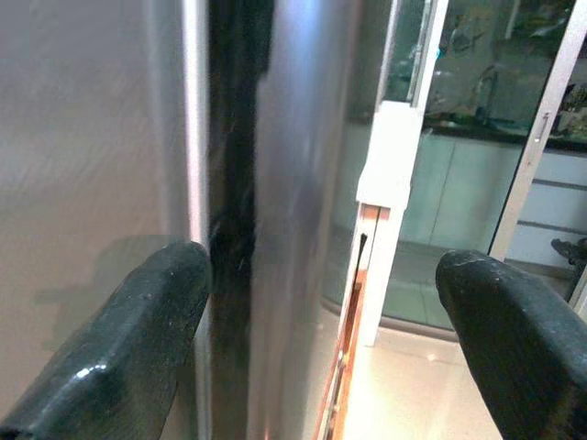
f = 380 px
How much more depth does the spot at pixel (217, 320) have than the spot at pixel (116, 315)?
Close to 1.9 in.

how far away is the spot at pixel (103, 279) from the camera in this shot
The camera is 3.9 in from the spot at pixel (103, 279).

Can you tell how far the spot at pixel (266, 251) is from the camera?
It's roughly 4.3 in from the lens.

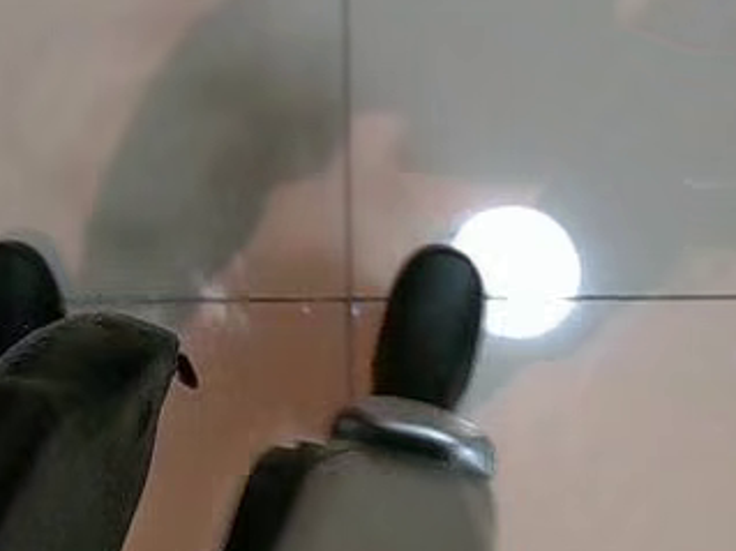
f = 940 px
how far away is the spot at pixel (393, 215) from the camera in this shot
The camera is 25.1 in from the spot at pixel (393, 215).

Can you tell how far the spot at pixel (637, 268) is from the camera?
It's roughly 24.8 in from the lens.

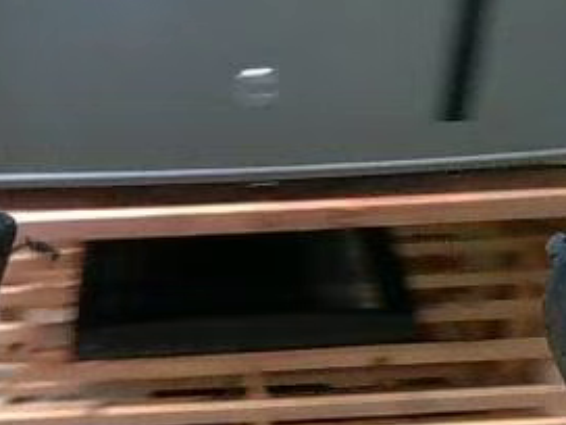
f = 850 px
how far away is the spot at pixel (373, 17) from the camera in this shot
The camera is 17.1 in from the spot at pixel (373, 17).

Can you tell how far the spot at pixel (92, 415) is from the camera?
It's roughly 25.1 in from the lens.

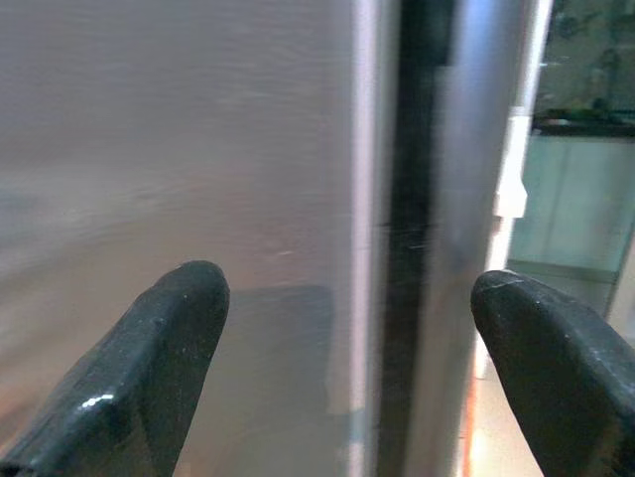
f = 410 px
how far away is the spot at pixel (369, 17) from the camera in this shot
The camera is 3.9 in from the spot at pixel (369, 17).

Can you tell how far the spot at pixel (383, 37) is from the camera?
It's roughly 4.0 in from the lens.

